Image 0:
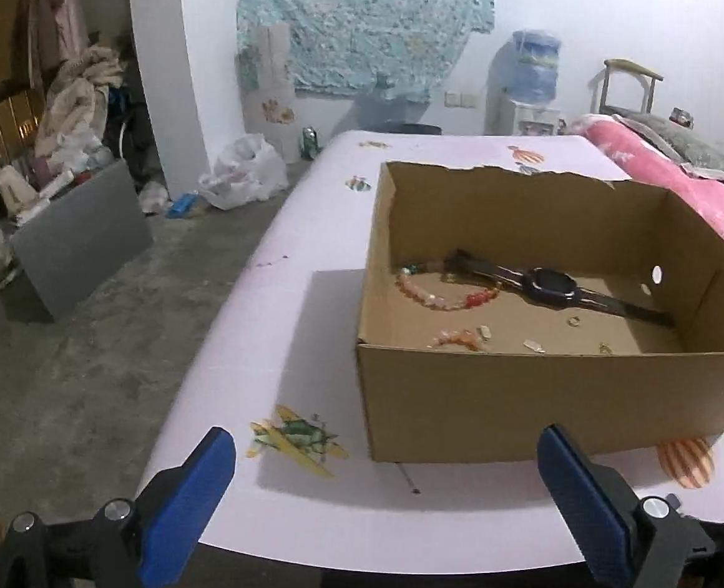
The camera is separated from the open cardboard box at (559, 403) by 174 millimeters.
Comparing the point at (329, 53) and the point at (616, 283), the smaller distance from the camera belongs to the point at (616, 283).
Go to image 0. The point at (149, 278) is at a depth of 1284 millimeters.
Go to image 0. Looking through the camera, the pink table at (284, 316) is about 348 millimeters away.
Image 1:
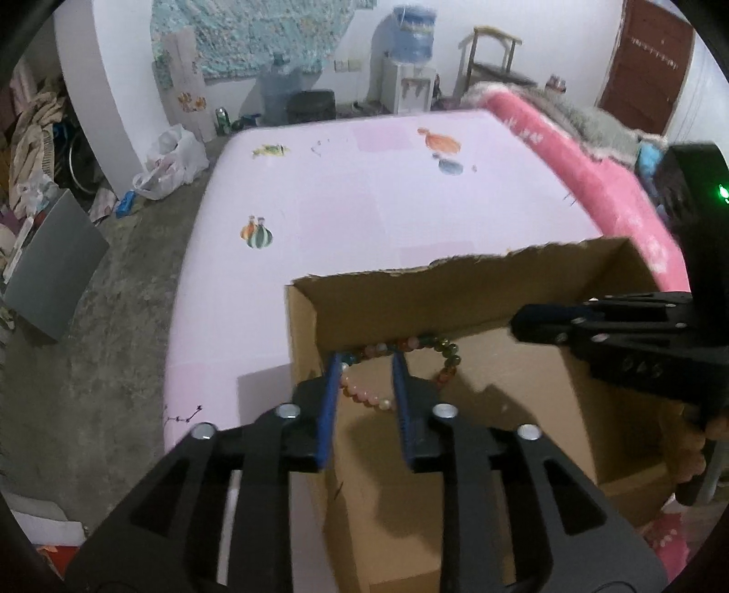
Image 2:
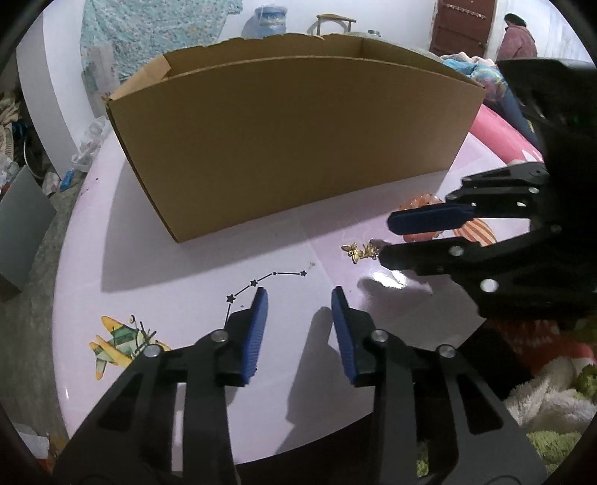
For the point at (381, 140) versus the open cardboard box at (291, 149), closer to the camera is the open cardboard box at (291, 149).
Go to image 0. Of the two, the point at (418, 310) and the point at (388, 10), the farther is the point at (388, 10).
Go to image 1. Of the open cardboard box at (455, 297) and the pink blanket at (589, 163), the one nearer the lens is the open cardboard box.
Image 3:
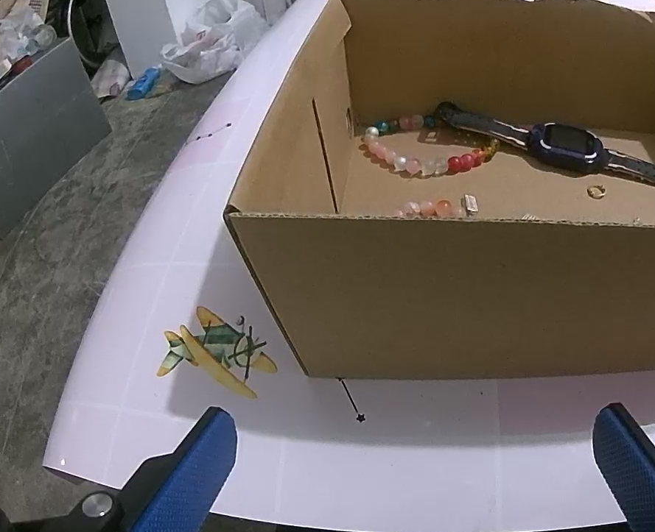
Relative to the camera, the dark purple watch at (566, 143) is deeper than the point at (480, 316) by 118 millimeters.
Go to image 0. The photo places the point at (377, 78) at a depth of 1868 millimeters.
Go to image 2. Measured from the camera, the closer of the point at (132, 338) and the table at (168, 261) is the point at (132, 338).
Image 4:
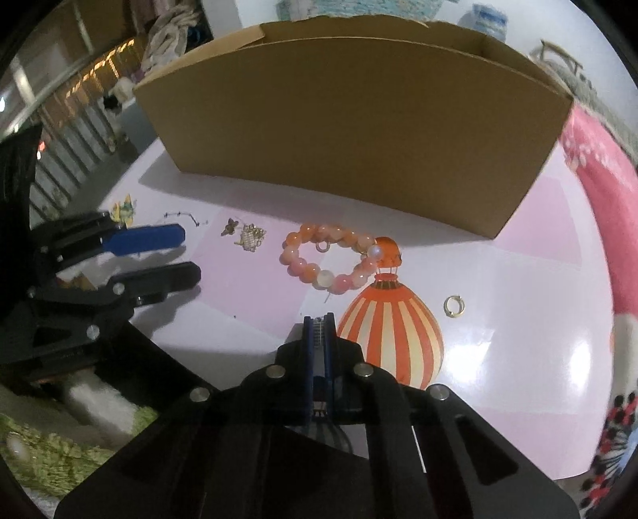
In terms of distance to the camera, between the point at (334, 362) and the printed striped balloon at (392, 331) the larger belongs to the printed striped balloon at (392, 331).
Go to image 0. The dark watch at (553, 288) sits 329 millimeters from the camera.
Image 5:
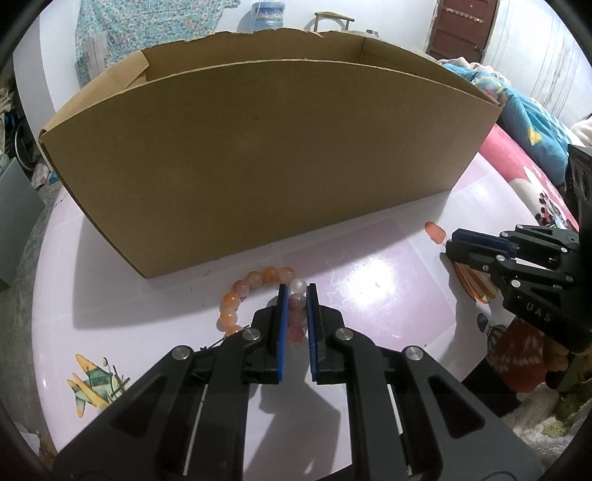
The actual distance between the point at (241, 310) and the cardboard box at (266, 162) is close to 83 millimeters.
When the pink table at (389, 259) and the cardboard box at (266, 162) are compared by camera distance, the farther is the pink table.
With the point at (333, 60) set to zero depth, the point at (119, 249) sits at -151 millimeters.
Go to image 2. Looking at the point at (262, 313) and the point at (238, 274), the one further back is the point at (238, 274).
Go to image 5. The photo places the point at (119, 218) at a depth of 79 millimeters.
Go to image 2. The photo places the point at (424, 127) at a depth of 153 millimeters.
